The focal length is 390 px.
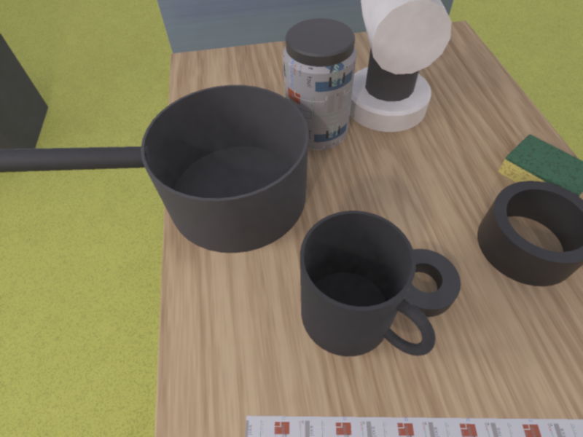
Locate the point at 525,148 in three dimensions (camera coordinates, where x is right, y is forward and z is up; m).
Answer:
(0.280, 0.470, 0.083)

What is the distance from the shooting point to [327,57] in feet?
1.342

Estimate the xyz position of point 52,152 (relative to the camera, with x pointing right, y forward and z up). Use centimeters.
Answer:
(-22.6, 37.4, 6.3)

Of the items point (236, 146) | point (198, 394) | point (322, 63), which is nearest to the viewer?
point (198, 394)

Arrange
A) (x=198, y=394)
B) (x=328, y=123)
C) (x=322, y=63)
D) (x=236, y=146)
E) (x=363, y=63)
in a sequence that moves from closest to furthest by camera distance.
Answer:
(x=198, y=394)
(x=322, y=63)
(x=328, y=123)
(x=236, y=146)
(x=363, y=63)

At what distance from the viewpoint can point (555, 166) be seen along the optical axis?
453mm

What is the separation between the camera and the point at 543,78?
165.6 centimetres

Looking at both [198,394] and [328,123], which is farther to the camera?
[328,123]

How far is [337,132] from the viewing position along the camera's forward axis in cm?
49.7

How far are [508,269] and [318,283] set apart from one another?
0.627 feet

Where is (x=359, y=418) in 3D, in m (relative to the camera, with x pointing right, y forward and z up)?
(0.057, 0.332, -0.168)

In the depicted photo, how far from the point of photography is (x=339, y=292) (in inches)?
15.56

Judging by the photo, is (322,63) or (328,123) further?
(328,123)

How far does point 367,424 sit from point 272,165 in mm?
307

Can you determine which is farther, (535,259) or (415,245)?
(415,245)

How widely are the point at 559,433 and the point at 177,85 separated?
62.1 cm

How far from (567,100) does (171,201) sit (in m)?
1.761

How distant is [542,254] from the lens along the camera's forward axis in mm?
364

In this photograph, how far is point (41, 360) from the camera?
102.3 cm

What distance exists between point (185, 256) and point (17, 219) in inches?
46.12

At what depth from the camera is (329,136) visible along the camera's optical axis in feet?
1.622

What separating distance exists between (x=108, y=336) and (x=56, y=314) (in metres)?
0.176

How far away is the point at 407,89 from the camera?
0.510 meters
